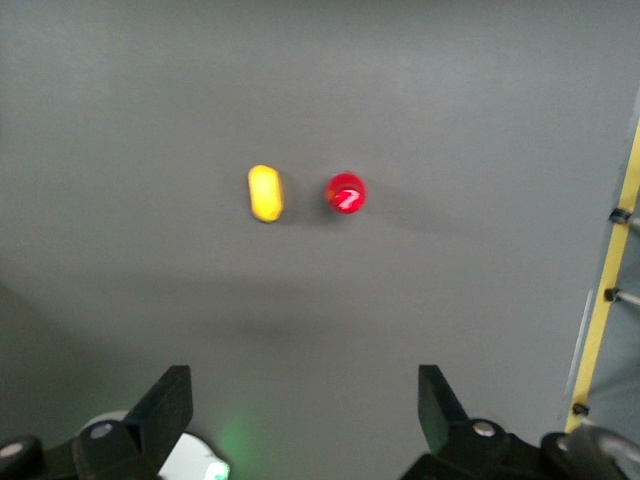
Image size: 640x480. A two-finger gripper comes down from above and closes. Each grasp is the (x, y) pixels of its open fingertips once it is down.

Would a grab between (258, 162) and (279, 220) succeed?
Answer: Yes

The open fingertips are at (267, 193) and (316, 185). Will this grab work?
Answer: No

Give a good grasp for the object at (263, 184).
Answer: [[247, 194], [288, 190]]

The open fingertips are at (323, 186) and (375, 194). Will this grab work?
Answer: Yes

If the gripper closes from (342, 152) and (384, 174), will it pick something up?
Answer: No

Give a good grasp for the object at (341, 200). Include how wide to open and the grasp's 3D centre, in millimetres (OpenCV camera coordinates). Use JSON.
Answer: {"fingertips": [[323, 206], [364, 180]], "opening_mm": 55, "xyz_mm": [22, -53, 437]}

